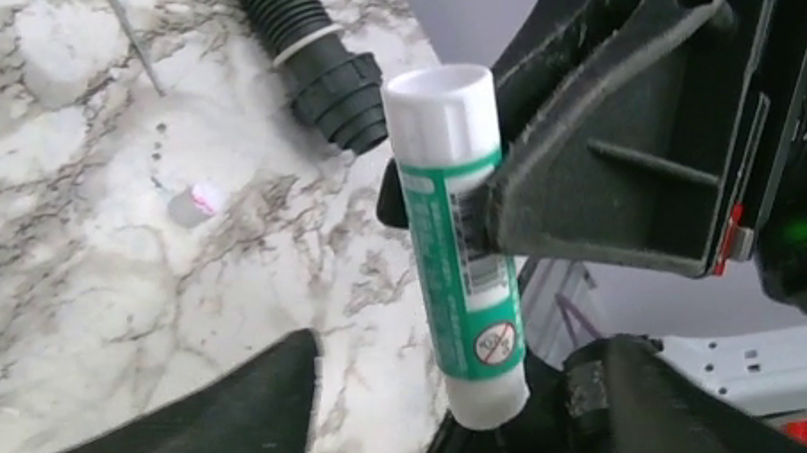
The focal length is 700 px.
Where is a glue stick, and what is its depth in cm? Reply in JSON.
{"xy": [441, 113], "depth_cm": 11.7}
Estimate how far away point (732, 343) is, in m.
0.494
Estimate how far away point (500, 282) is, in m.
0.134
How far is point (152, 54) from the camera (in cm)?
41.2
